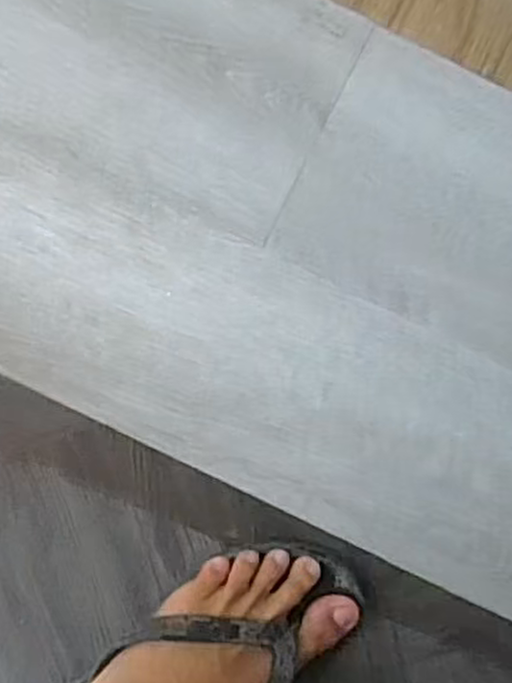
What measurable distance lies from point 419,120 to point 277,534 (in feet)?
0.94

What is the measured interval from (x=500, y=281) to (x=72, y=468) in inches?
12.23

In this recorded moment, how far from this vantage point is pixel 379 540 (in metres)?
0.52

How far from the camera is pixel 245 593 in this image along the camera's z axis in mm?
476

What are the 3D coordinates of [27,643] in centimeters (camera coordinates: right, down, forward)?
(-16.5, 22.0, 48.9)

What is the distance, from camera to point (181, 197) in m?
0.48

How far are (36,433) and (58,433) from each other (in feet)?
0.05

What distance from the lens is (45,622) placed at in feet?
1.61

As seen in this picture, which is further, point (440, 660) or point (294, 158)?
point (440, 660)

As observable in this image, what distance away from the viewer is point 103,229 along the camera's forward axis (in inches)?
18.53

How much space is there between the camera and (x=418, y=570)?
1.716ft

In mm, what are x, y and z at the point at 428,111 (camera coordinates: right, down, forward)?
(103, -142, 493)

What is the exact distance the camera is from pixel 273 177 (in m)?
0.48

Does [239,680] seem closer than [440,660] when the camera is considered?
Yes

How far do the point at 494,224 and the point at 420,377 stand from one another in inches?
4.24

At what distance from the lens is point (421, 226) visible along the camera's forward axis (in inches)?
19.77

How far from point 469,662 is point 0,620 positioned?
0.34 meters

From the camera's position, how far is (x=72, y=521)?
487 millimetres

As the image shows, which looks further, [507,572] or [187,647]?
[507,572]

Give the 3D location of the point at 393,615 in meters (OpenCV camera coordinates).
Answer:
(0.093, 0.195, 0.525)

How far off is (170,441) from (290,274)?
13.8 cm
